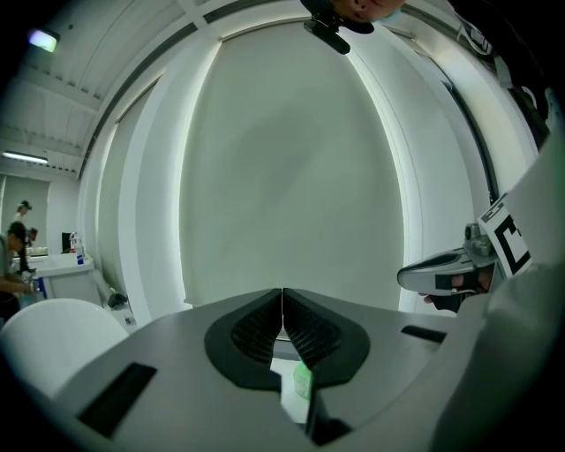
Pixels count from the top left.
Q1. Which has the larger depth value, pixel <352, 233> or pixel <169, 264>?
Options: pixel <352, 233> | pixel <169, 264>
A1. pixel <169, 264>

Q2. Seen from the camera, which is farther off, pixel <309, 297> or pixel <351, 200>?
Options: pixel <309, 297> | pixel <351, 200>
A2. pixel <351, 200>

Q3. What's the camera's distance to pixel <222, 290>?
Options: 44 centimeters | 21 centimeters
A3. 44 centimeters

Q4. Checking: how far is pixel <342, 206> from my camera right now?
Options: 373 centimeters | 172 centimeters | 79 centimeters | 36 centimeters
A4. 36 centimeters

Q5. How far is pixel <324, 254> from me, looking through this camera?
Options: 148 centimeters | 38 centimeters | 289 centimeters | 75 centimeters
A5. 38 centimeters

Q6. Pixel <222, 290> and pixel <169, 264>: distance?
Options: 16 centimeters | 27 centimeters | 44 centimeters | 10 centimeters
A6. 27 centimeters

